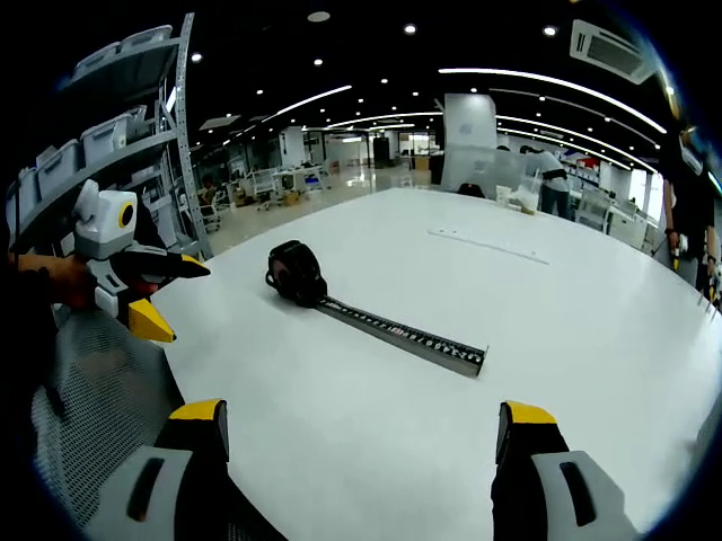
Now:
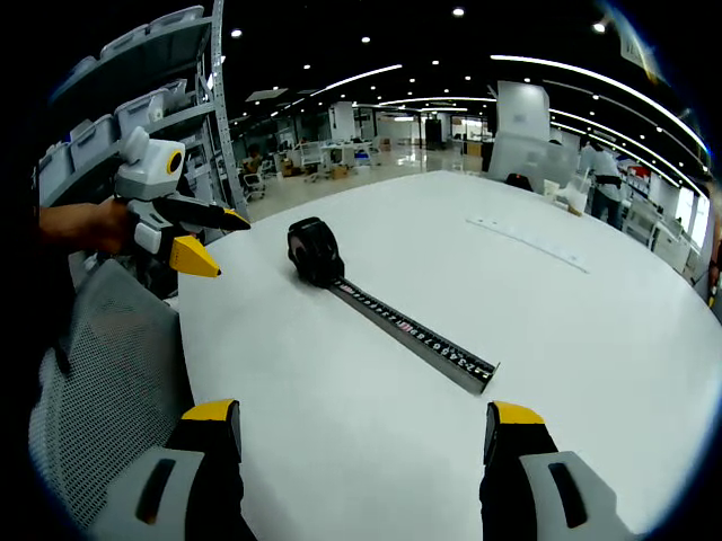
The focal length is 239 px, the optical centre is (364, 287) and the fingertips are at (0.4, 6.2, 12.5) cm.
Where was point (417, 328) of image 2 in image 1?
[408, 330]
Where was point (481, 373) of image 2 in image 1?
[474, 358]
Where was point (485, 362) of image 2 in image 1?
[475, 348]
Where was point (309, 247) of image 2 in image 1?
[293, 269]
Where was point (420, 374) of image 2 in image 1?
[416, 370]
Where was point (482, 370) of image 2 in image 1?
[474, 355]
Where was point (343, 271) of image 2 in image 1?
[326, 289]
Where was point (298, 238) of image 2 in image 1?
[280, 261]
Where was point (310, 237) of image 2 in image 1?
[293, 259]
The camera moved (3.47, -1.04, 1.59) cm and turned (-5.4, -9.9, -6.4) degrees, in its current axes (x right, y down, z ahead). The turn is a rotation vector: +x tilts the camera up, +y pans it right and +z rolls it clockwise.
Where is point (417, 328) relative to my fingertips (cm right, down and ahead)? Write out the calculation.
In image 1: (408, 330)
Lens distortion: small
With the camera's turn undone = (408, 330) rotated by (5.4, 9.9, 6.4) degrees = (447, 316)
Disparity in x = 447 - 417 = 30 px
Pixels from centre = 447 - 364 = 83 px
Depth = (focal length * move right - pixels from centre * move ahead) / disparity = (239 * 3.47 - 83 * 1.59) / 30 = (829.33 - 131.97) / 30 = 697.36 / 30 = 23.2 cm
Right of the camera: about 5.3 cm
Down from the camera: about 4.1 cm
Offset = (right, down, depth) - fingertips = (5.3, 4.1, 23.2) - (0.4, 6.2, 12.5) = (4.9, -2.1, 10.7) cm
Would the fingertips close on that exact spot? no
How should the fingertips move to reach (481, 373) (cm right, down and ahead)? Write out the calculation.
In image 1: (474, 358)
Lens distortion: too large to triangulate
Depth by eye: about 18.3 cm
Right of the camera: about 10.3 cm
Down from the camera: about 7.5 cm
Offset = (right, down, depth) - fingertips = (10.3, 7.5, 18.3) - (0.4, 6.2, 12.5) = (9.9, 1.3, 5.8) cm
Would the fingertips close on that exact spot? no
